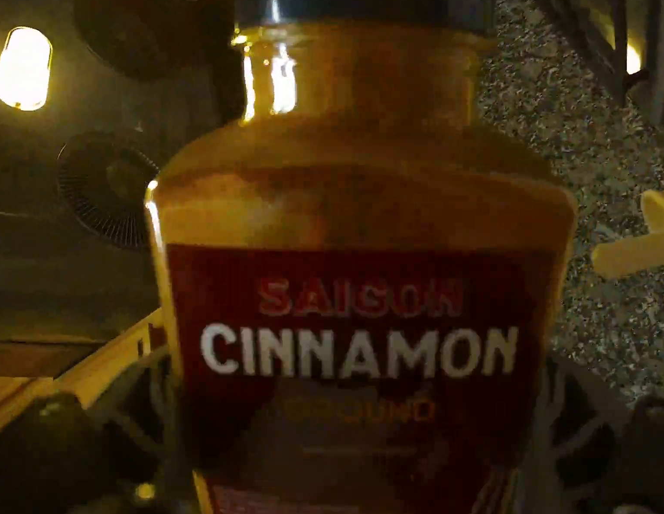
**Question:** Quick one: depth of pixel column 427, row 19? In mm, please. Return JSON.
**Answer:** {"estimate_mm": 66}

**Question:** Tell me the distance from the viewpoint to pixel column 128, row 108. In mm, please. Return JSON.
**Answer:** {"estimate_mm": 741}

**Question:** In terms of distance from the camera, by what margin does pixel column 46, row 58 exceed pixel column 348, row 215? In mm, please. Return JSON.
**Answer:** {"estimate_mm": 572}

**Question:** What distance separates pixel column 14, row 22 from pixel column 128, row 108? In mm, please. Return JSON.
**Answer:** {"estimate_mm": 246}

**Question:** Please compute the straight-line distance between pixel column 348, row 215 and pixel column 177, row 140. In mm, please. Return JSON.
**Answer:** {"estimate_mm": 822}

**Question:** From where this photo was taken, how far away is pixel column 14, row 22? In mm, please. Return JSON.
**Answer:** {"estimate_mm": 613}

